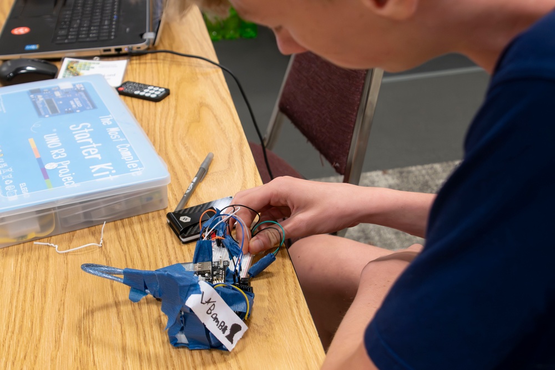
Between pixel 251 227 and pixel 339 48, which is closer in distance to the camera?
pixel 339 48

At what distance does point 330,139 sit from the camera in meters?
1.17

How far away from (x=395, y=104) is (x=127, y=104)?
5.86 ft

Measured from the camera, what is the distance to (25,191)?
2.21 feet

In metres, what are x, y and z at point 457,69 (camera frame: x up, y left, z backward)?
(0.64, -1.01, -2.70)

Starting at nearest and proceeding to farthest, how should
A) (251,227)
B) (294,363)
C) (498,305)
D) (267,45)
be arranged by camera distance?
(498,305), (294,363), (251,227), (267,45)

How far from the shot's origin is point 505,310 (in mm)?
374

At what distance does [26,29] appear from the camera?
114 cm

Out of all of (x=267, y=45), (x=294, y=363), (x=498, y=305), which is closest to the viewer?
(x=498, y=305)

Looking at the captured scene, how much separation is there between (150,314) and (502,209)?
1.41ft

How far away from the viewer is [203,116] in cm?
93

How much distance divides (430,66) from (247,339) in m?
2.45

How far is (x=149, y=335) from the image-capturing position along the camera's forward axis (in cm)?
57

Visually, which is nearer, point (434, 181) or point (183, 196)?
point (183, 196)

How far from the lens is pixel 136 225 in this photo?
721 millimetres

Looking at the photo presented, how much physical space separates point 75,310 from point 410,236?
4.76ft

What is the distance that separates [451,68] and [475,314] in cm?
258

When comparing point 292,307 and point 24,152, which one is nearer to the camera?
point 292,307

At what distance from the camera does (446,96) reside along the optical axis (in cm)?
255

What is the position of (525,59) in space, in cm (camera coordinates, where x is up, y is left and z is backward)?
(9, -17, -34)

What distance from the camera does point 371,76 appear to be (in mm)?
1014

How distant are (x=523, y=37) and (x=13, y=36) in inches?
44.3

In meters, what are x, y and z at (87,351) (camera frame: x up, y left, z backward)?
(-0.19, 0.22, -0.55)
